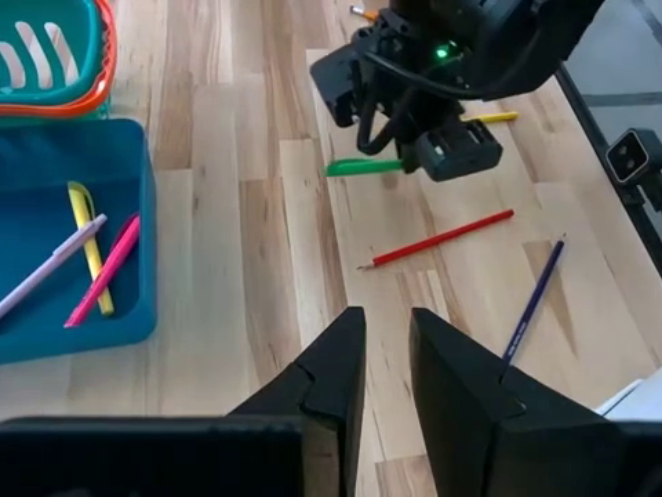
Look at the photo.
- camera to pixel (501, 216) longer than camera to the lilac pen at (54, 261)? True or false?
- True.
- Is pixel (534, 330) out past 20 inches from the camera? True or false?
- False.
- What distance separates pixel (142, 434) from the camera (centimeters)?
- 4 centimeters.
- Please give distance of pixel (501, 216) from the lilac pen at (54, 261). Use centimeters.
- 41 centimeters.
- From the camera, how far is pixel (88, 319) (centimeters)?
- 37 centimeters.
